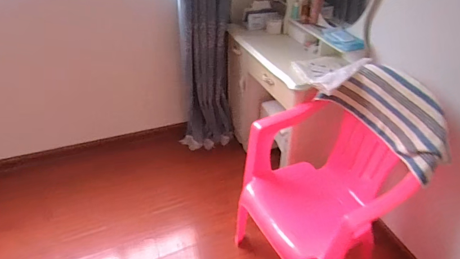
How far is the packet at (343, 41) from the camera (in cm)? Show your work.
Edges: (325, 29), (359, 50)
True size ≈ 16.9 cm
Size in the image = √((359 - 325)² + (50 - 29)²) = 40 px
Focal length ≈ 340 px
Depth = focal length × true size / size in the image = 340 × 16.9 / 40 = 143.6 cm
